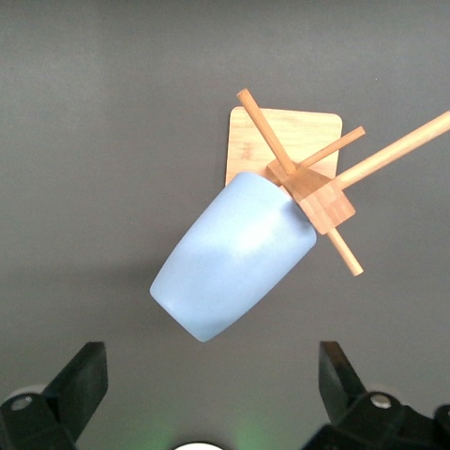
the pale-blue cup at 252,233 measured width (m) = 0.069
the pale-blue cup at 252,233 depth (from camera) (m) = 0.235
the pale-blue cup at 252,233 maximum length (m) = 0.108
